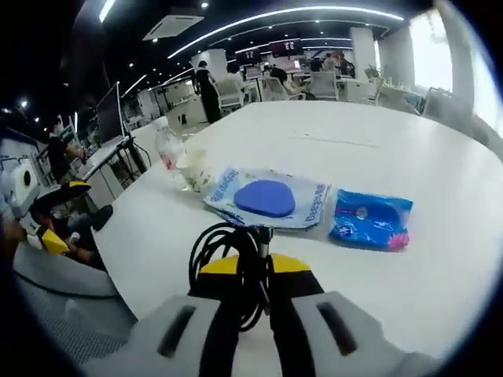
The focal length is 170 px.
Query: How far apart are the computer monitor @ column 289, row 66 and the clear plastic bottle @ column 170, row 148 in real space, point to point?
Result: 331.5 centimetres
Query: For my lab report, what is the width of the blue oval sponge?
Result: 10.6 centimetres
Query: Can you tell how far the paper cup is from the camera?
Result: 29.5 centimetres
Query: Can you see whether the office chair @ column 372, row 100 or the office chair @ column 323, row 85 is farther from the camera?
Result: The office chair @ column 323, row 85
